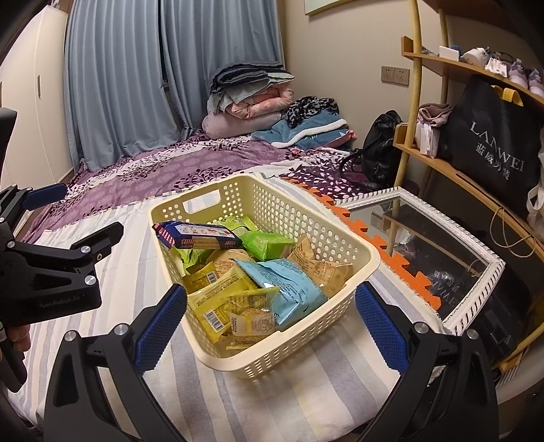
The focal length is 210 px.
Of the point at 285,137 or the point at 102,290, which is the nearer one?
the point at 102,290

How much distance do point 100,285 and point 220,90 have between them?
1261 millimetres

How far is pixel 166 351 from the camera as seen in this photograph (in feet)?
0.661

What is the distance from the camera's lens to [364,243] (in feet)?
0.673

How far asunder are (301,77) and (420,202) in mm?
1393

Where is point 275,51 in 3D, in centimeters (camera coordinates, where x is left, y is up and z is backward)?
(-2.7, 141.3, -132.8)

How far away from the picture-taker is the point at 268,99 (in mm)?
1242

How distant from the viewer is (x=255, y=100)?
1.223 meters

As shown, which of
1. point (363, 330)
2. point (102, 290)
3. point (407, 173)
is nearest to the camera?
point (363, 330)

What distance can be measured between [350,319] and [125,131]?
1.753m

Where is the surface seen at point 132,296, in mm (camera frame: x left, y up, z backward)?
(229, -123, -274)

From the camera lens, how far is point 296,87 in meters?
1.446

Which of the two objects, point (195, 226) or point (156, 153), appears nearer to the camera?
point (195, 226)

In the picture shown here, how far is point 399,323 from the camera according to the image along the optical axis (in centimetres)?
6.8

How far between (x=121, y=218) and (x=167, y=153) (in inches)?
34.63

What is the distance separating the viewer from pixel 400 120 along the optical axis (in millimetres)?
630

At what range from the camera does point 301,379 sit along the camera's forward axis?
177 mm

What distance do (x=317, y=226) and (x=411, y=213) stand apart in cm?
36.8

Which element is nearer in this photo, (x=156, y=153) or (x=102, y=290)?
(x=102, y=290)

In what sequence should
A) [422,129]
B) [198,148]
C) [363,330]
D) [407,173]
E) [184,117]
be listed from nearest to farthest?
[363,330] < [422,129] < [407,173] < [198,148] < [184,117]

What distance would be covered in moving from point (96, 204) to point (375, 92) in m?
1.490

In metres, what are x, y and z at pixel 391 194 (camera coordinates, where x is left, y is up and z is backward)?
(-0.344, 0.078, -0.535)

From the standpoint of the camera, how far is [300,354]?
0.667 feet
